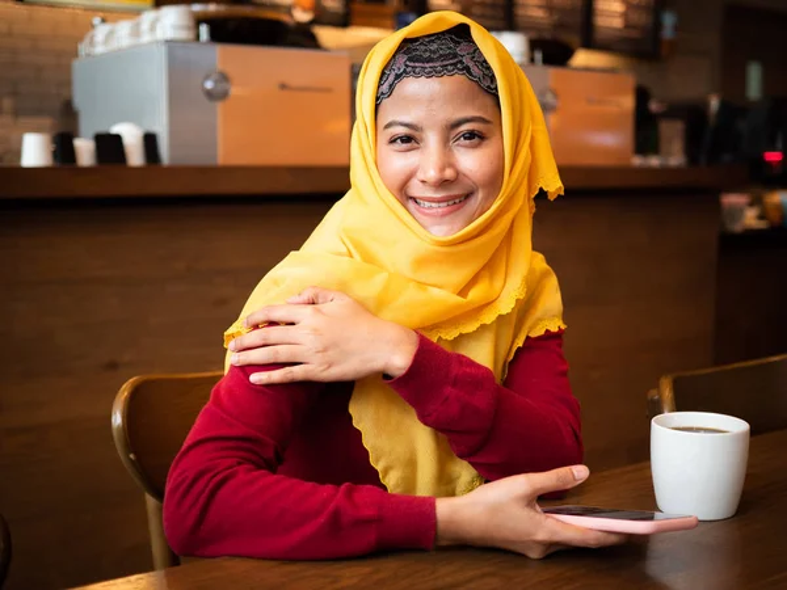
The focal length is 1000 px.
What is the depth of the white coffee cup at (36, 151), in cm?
226.4
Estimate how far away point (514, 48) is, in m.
3.31
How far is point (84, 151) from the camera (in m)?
2.33
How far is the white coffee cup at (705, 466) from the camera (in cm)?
102.5
